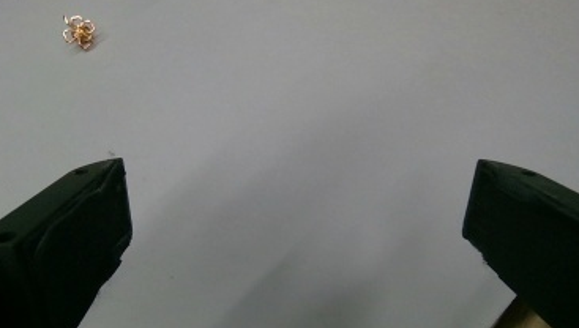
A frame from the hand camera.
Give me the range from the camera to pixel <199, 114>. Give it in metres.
Maybe 0.179 m.
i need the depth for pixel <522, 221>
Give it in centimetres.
7.6 cm from the camera.
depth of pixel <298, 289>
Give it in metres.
Pixel <298, 289> sits about 0.138 m away.
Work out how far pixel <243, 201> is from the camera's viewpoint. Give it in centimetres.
Estimated at 15.6 cm.
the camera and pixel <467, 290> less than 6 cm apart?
No
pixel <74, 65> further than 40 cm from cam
No
